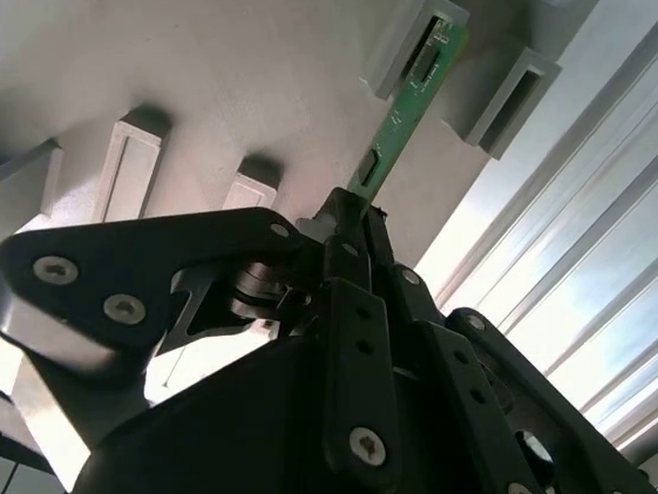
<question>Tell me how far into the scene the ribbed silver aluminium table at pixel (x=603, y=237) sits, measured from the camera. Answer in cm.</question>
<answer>21.4 cm.</answer>
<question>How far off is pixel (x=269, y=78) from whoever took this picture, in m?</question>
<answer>0.171 m.</answer>
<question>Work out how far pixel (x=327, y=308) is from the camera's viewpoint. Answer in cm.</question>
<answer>9.3 cm.</answer>
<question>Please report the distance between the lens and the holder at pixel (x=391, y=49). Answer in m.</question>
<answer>0.160 m.</answer>
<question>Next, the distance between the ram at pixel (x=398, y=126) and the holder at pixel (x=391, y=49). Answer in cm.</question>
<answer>2.7 cm.</answer>
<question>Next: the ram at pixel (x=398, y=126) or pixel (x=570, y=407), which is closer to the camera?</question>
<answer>Pixel (x=570, y=407).</answer>
